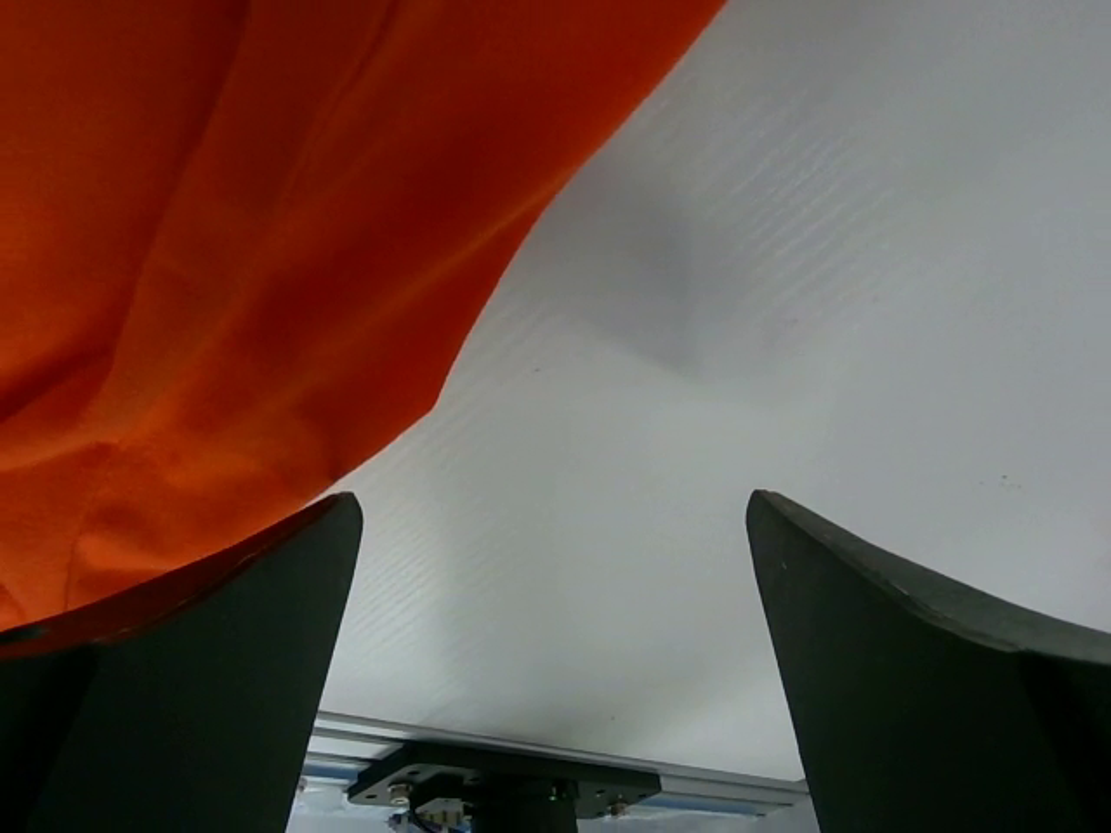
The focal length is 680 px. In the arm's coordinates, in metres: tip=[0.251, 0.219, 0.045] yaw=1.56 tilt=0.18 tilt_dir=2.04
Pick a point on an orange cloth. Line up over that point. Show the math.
Orange cloth: at (271, 200)
Spot straight below the gripper: (532, 403)
Error right in the picture ≈ -0.042 m
Error up in the picture ≈ 0.069 m
Picture right, in the arm's axes = (cos(yaw), sin(yaw)) = (cos(1.56), sin(1.56)) = (0.011, 1.000)
Picture up, in the arm's axes = (-sin(yaw), cos(yaw)) = (-1.000, 0.011)
Move = error right × picture right + error up × picture up = -0.042 × (0.011, 1.000) + 0.069 × (-1.000, 0.011) = (-0.069, -0.041) m
New position = tip + move = (0.251, 0.219) + (-0.069, -0.041) = (0.182, 0.178) m
Length of the move = √((-0.069)² + (-0.041)²) = 0.080 m
Lined up before the move (within 0.02 m)? 0.080 ≥ 0.02, so no
